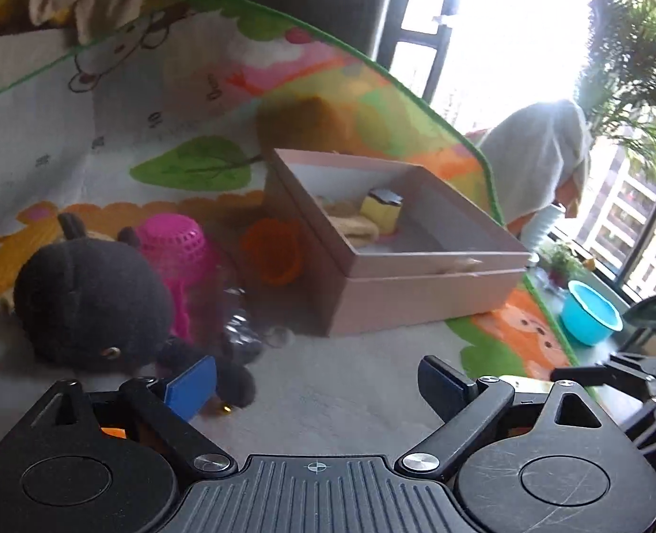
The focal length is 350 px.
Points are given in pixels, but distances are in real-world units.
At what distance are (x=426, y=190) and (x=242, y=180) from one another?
0.232 meters

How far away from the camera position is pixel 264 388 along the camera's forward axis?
0.637 feet

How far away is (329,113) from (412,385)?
0.369m

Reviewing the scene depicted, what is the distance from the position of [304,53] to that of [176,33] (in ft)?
0.752

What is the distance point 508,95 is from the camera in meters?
2.107

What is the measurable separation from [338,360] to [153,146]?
41.5 centimetres

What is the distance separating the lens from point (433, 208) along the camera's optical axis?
16.47 inches

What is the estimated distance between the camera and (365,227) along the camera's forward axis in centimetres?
33.8

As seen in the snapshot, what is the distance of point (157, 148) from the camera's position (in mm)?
447

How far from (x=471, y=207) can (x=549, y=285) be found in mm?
1770

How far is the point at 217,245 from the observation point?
29.5cm

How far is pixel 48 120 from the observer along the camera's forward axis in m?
0.433

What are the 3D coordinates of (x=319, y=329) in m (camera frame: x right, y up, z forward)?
(-0.006, -0.044, 0.246)

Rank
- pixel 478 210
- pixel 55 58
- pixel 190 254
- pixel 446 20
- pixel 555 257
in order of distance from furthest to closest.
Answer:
pixel 446 20, pixel 555 257, pixel 55 58, pixel 478 210, pixel 190 254

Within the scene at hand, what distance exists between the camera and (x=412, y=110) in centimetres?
48.1

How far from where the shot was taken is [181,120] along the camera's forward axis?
467 mm

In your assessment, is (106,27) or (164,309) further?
(106,27)

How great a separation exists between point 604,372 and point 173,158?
54.4 cm

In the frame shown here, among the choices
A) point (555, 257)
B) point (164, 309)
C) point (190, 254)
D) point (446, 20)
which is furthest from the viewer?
point (446, 20)

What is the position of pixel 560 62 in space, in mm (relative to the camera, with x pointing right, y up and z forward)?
(1543, 1346, 1676)

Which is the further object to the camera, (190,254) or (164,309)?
(190,254)

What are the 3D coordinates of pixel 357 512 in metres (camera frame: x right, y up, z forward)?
(0.005, -0.037, 0.044)

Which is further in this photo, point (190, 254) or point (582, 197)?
point (582, 197)
